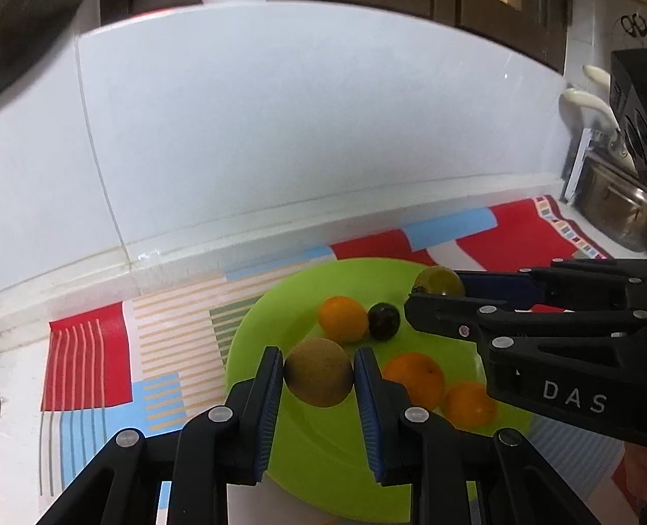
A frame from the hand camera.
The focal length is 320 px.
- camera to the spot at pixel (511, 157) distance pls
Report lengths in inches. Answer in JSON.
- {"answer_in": 15.2}
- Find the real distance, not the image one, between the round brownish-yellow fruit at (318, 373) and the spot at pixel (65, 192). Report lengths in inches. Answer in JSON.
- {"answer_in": 9.4}
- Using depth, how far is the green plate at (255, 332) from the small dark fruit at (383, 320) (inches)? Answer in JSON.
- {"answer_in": 3.7}
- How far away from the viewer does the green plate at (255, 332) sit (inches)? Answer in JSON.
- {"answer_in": 8.6}
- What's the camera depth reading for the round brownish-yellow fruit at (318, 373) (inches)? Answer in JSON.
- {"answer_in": 4.1}
